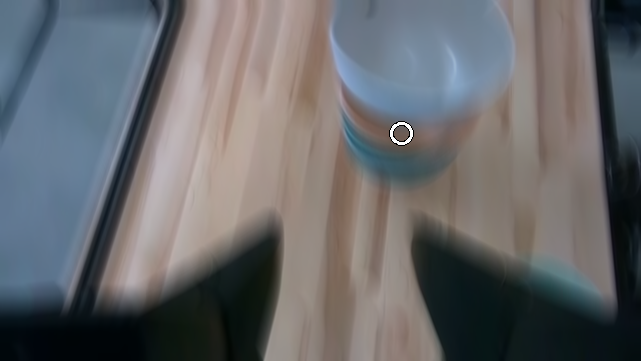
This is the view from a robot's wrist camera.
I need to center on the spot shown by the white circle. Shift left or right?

Right

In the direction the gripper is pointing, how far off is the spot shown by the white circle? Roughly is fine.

Approx. 20cm

